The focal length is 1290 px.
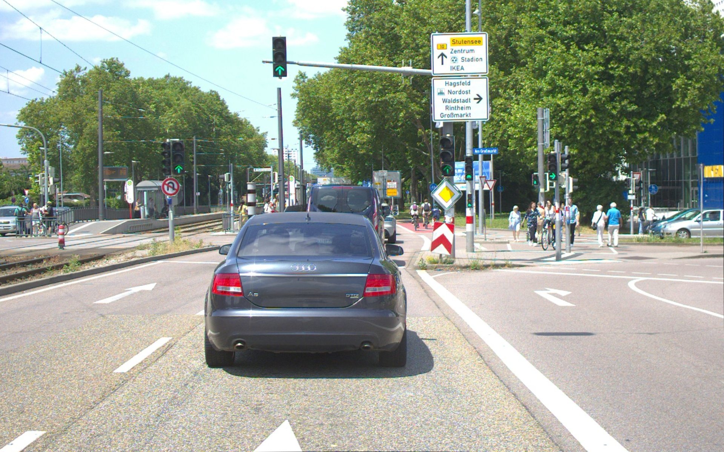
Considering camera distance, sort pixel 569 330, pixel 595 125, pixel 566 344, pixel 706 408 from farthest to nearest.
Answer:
pixel 595 125 > pixel 569 330 > pixel 566 344 > pixel 706 408

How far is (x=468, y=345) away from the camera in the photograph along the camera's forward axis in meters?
13.8

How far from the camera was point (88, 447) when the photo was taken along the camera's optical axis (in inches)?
316

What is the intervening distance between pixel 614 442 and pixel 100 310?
1104 centimetres

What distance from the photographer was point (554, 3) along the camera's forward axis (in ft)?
254

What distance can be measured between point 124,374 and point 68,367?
0.80 meters

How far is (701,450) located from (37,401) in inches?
193

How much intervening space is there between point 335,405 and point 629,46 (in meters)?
67.9

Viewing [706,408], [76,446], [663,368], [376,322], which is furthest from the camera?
[663,368]

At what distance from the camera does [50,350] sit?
43.1 feet

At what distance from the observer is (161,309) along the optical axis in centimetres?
1815

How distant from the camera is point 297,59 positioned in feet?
118

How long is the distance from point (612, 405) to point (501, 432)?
4.95ft

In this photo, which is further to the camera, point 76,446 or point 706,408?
point 706,408

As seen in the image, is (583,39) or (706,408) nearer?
(706,408)

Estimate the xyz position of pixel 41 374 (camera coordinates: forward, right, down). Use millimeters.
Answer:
(11404, -2810, 1341)

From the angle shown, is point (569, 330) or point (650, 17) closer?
point (569, 330)

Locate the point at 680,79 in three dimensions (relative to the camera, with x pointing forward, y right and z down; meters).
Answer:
(74.94, 18.58, -8.21)

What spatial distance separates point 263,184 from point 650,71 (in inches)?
991

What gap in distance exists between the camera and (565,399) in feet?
33.0

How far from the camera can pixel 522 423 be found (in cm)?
888

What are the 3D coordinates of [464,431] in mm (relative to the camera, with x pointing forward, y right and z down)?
(8716, 706, 1409)

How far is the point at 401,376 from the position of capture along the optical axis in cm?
1133
